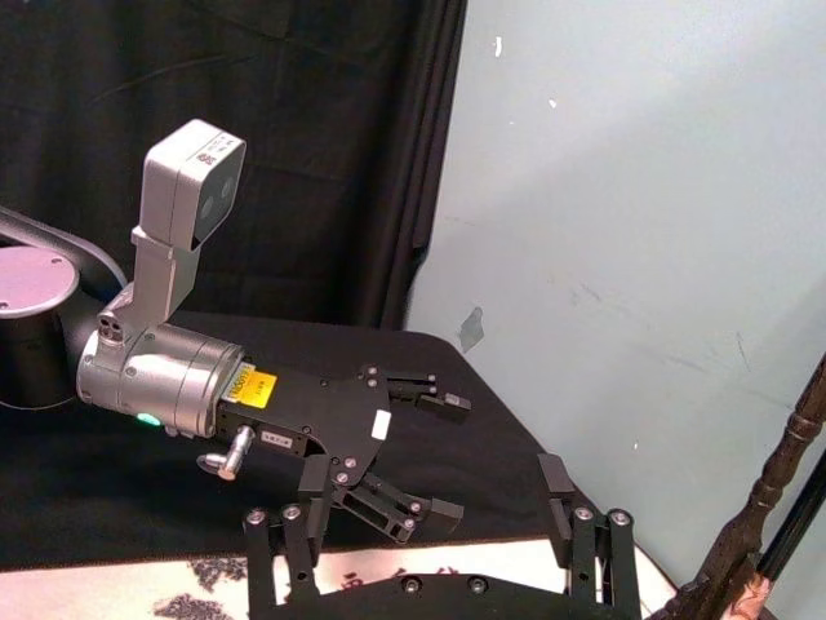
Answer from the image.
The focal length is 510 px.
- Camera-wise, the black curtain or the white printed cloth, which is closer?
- Looking at the black curtain and the white printed cloth, the camera sits closer to the white printed cloth.
